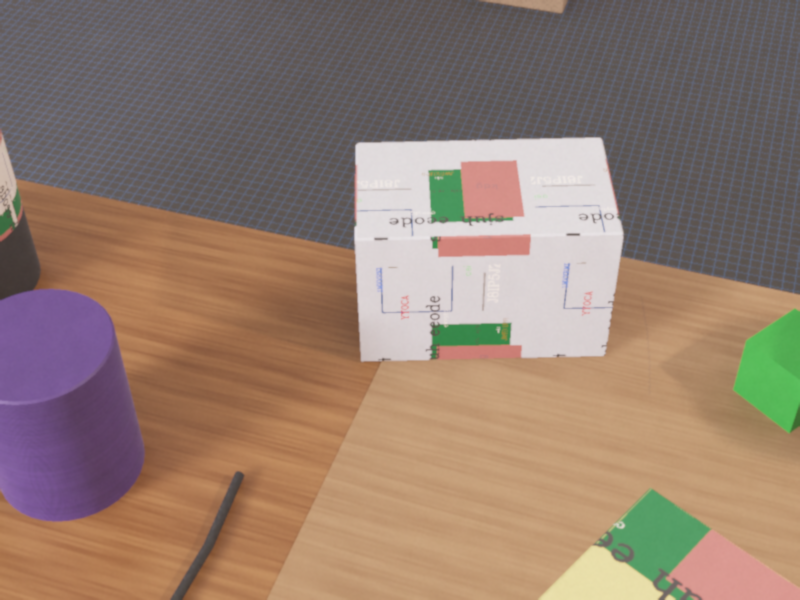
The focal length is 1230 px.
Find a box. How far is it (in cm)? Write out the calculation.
Location: (485, 249)
Edge pixels: (356, 252), (621, 246)
Size in pixels = √((621 − 356)² + (252 − 246)²) = 265 px
Physical size ≈ 11.1 cm
Depth = focal length × physical size / size in pixels = 1230 × 11.1 / 265 = 51.5 cm
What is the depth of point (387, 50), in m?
2.231
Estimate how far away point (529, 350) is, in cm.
55.8
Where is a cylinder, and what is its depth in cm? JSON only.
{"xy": [64, 407], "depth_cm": 45.7}
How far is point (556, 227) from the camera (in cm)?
51.2
